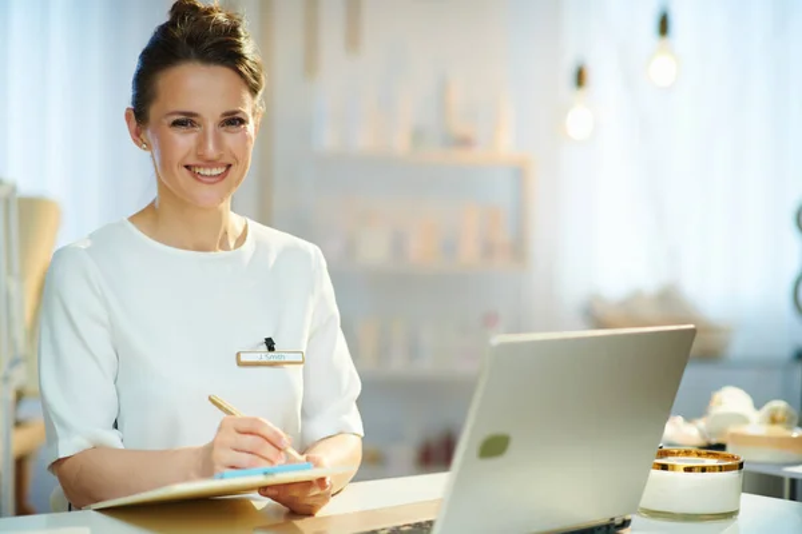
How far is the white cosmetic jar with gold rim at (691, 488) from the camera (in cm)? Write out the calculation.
Edge pixels: (646, 484), (742, 484)
Actual span ≈ 10.2 cm
Apparent span = 742 − 646 = 96 px
Focal length ≈ 1620 px
Distance = focal length × actual span ÷ apparent span = 1620 × 10.2 ÷ 96 = 172.1 cm
